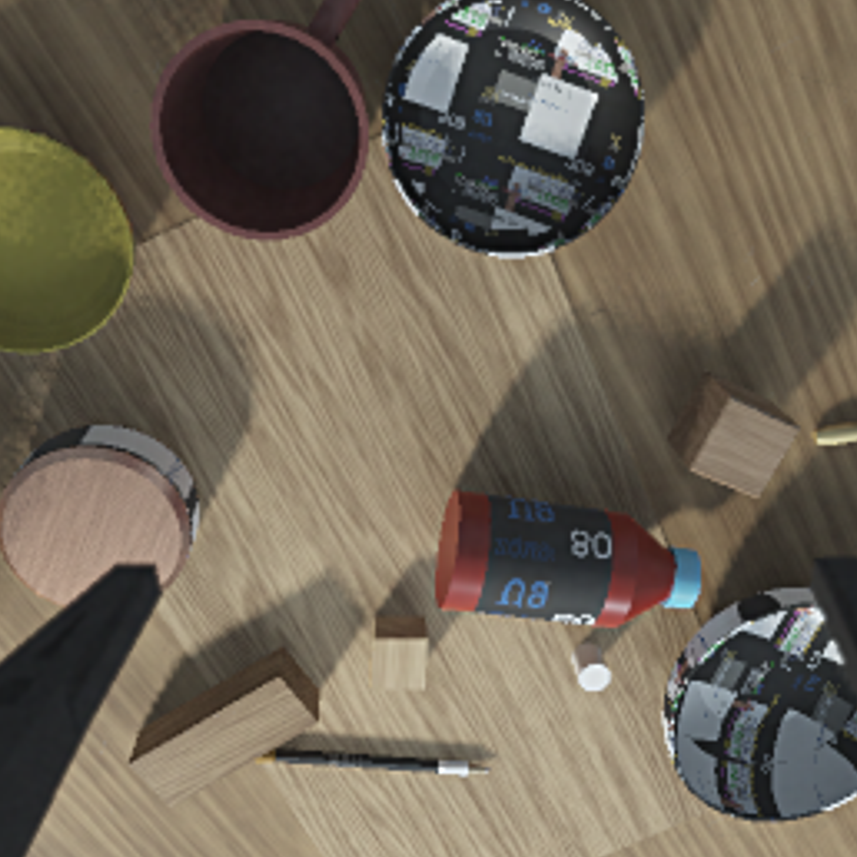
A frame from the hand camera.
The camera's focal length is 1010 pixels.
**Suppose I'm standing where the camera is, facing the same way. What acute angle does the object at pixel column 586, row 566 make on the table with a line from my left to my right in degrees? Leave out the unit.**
10

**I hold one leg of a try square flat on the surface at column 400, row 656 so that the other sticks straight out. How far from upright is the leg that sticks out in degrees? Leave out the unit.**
2

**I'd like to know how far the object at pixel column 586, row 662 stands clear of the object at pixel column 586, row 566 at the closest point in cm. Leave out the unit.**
3

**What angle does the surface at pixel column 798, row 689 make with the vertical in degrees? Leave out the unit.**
89

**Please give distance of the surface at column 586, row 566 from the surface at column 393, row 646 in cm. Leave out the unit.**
11

